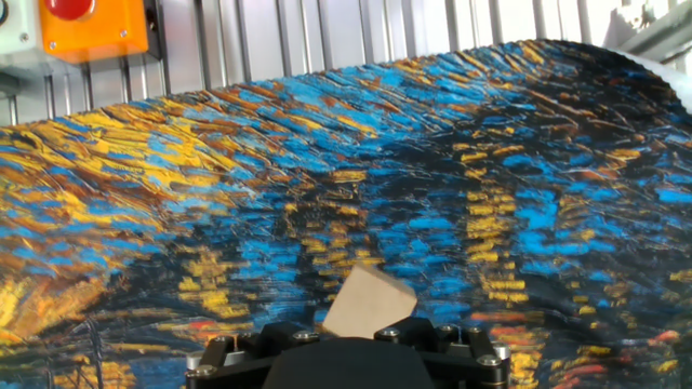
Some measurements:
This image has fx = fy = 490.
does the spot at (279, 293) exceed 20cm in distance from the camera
Yes
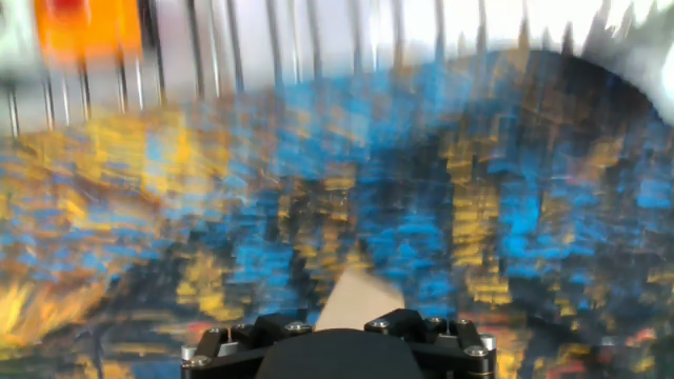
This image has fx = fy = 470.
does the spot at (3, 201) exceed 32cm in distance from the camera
Yes
